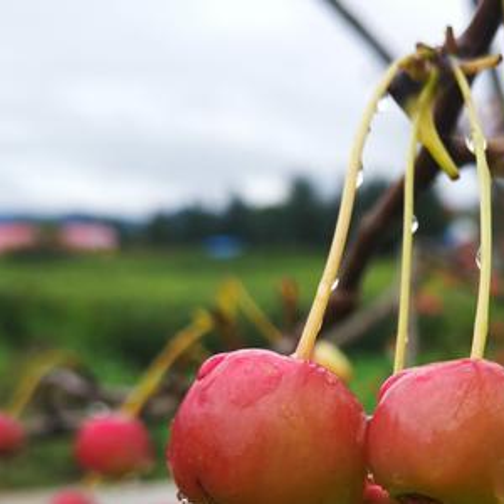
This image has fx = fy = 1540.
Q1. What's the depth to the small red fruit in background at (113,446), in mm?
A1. approx. 379 millimeters

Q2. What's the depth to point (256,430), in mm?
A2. approx. 201 millimeters

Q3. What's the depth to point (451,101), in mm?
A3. approx. 232 millimeters

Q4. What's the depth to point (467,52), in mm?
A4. approx. 232 millimeters

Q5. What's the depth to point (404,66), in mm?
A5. approx. 228 millimeters

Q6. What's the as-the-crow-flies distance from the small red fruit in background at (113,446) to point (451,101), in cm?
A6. approx. 17.7 centimeters

